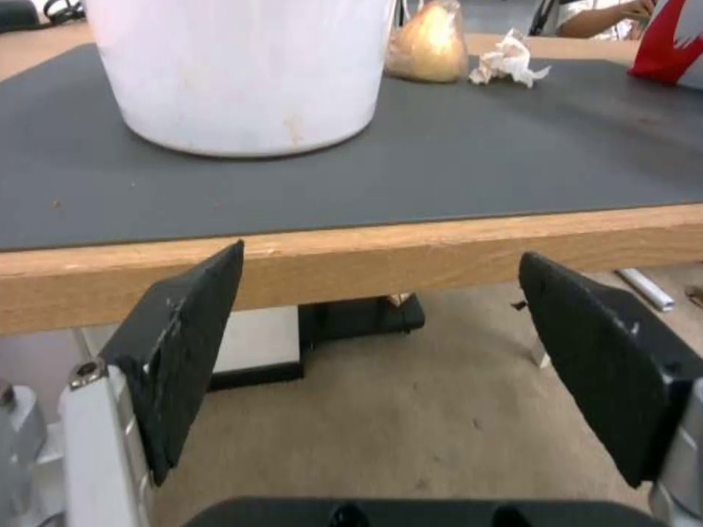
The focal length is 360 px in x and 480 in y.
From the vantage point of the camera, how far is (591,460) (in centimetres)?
96.6

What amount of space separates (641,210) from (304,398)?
0.973 meters

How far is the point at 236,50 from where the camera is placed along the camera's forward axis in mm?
179

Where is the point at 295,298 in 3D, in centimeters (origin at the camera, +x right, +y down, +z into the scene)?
(-2.7, 1.2, 17.2)

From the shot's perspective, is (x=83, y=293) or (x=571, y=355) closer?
(x=571, y=355)

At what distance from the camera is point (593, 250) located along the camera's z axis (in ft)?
0.637

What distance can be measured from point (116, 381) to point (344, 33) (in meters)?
0.172

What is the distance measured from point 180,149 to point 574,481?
1092 millimetres

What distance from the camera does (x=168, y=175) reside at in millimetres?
198

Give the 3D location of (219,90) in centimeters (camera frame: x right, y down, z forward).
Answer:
(-6.9, -6.8, 18.9)

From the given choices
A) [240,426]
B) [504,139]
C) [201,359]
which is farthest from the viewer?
[240,426]

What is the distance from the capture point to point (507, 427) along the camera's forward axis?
102.7cm

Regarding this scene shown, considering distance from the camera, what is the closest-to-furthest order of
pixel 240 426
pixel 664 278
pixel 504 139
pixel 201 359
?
pixel 201 359, pixel 504 139, pixel 240 426, pixel 664 278

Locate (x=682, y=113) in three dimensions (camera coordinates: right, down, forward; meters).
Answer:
(0.333, -0.114, 0.360)

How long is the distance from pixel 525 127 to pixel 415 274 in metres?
0.182

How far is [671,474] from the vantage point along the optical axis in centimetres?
7.3

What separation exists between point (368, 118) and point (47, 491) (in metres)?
0.227

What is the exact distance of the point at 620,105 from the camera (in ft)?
1.217

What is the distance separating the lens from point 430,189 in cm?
20.4

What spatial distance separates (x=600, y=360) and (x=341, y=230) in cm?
11.2

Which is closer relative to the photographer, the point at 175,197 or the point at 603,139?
the point at 175,197

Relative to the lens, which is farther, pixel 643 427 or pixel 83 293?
pixel 83 293

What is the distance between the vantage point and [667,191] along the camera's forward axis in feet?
0.734
